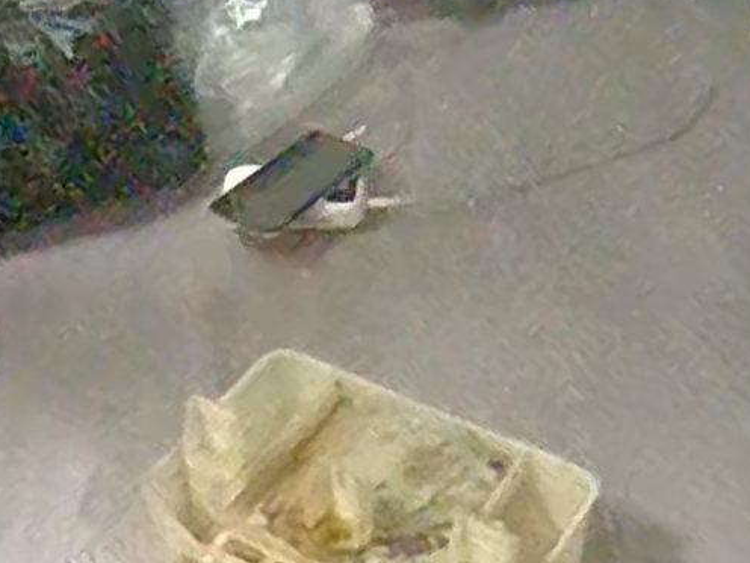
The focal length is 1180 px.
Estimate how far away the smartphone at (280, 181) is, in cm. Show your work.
Edge pixels: (210, 202), (362, 194)
Actual span across the view ≈ 13.6 cm
Apparent span = sqrt((362 - 210)^2 + (202 - 194)^2) = 152 px
Distance = focal length * actual span / apparent span = 1180 * 13.6 / 152 = 105.6 cm
